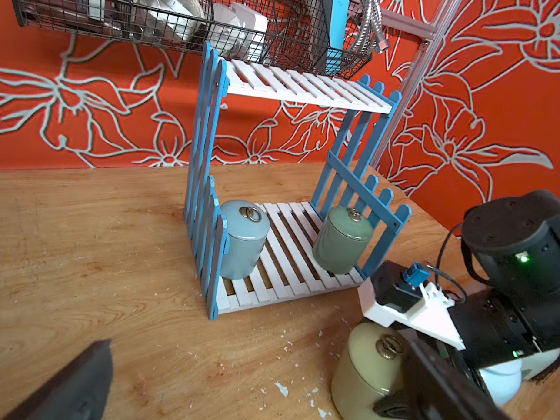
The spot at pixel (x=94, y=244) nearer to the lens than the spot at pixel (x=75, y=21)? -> no
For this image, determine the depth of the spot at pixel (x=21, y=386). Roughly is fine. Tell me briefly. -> 29 centimetres, roughly.
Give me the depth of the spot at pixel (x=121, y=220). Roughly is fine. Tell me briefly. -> Roughly 48 centimetres from the viewpoint.
